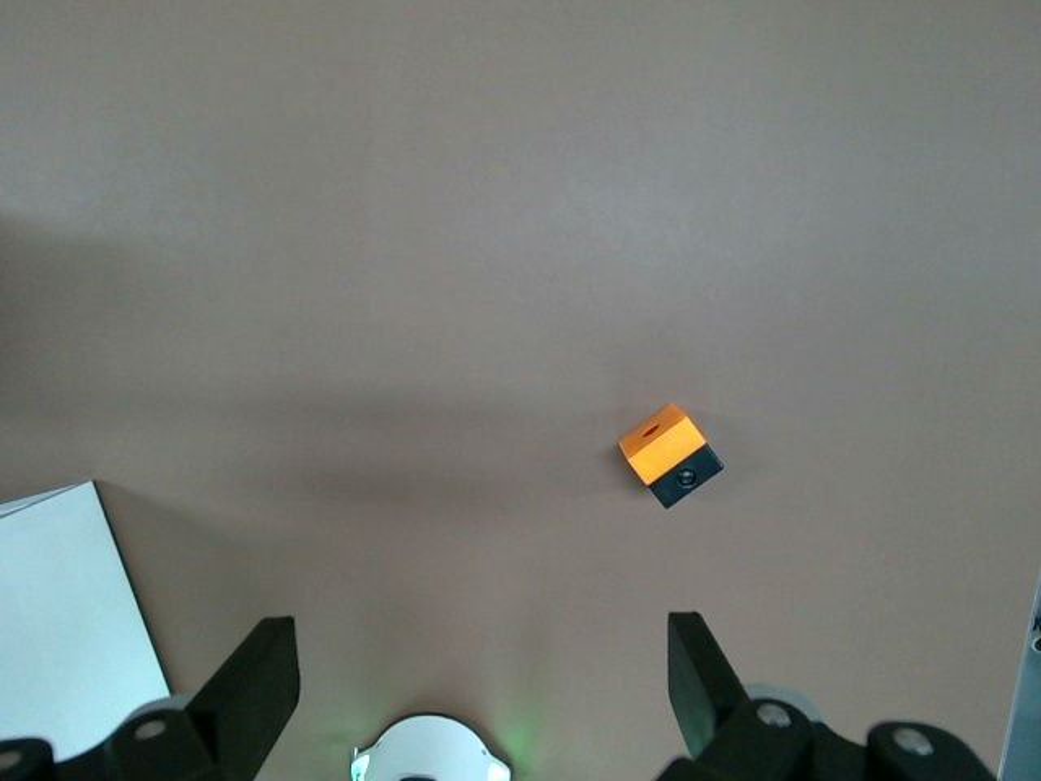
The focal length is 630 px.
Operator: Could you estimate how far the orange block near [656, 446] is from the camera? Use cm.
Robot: 61.3 cm
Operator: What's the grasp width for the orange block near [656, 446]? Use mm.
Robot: 71 mm
